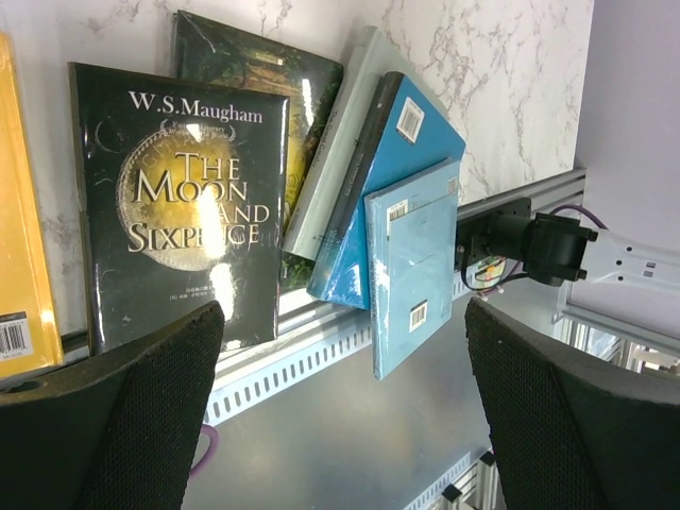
Input: Hauling the black book near <183, 158> over to the teal book near <411, 213>, which side of the black book near <183, 158> is the leading side, left or right?
[A] right [B] left
Output: [A]
Input: Should a rope on the black book near <183, 158> be pulled rightwards to centre it in the frame?
[A] no [B] yes
Output: [B]
Input: To separate the teal book near <411, 213> from the gripper, is it good advice to move the teal book near <411, 213> toward the camera image's left?
[A] no [B] yes
Output: [A]
Input: If you convert top-origin pixel y to y-up coordinates using y' = height - y, which has the smaller y', the grey-green book near <376, 57> or the teal book near <411, 213>?
[A] the grey-green book [B] the teal book
Output: [B]
